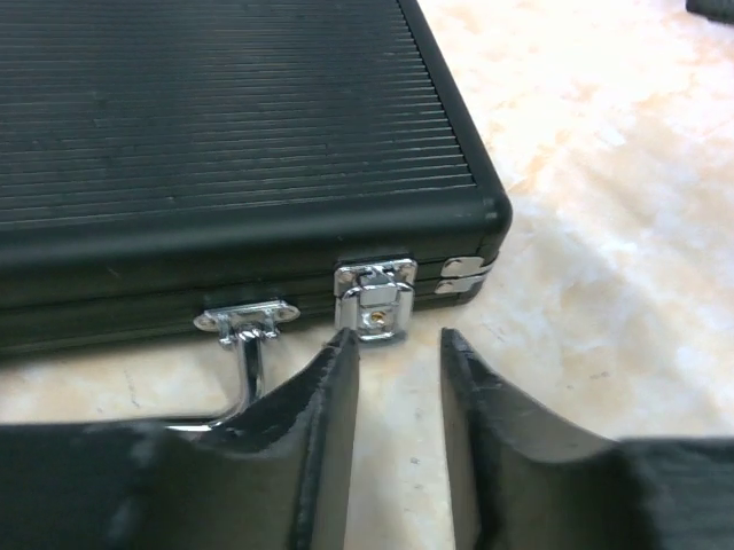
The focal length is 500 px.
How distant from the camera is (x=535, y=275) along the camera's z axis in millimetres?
234

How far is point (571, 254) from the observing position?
24.2 centimetres

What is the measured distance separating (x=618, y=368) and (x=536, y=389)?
0.04m

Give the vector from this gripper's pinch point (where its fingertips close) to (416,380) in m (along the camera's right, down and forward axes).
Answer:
(0.011, 0.024, 0.052)

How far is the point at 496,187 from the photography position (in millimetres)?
170

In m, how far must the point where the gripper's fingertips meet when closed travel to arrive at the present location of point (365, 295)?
0.03

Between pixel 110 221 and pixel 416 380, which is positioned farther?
pixel 416 380

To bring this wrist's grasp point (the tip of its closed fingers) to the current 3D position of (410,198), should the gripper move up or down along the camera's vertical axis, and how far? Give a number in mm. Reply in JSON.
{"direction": "up", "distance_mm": 44}

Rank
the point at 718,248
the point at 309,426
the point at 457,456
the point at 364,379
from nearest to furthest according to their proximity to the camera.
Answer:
the point at 309,426, the point at 457,456, the point at 364,379, the point at 718,248

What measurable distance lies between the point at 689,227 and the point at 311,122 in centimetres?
21.5

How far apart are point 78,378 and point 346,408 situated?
133mm

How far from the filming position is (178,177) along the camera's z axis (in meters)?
0.15

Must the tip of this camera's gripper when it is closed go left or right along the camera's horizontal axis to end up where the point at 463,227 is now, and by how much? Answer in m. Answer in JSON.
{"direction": "right", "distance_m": 0.024}

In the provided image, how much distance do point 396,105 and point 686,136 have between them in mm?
231

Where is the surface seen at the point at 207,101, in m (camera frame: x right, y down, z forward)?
(-0.055, -0.060, 0.175)

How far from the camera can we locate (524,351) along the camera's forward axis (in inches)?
8.31

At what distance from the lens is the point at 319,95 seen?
18.1 cm

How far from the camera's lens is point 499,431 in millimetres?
73

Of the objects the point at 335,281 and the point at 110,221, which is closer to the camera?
the point at 110,221

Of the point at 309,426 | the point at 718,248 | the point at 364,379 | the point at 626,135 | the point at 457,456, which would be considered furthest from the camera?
the point at 626,135

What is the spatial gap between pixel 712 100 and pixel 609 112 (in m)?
0.09

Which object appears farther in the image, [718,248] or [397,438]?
[718,248]

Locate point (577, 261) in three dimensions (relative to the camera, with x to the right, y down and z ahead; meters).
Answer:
(0.105, -0.007, 0.240)

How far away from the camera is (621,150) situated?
0.29m

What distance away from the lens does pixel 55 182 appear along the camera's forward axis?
5.89 inches

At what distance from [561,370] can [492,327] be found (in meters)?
0.03

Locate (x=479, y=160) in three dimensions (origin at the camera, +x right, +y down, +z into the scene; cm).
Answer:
(4.0, -4.1, 17.5)
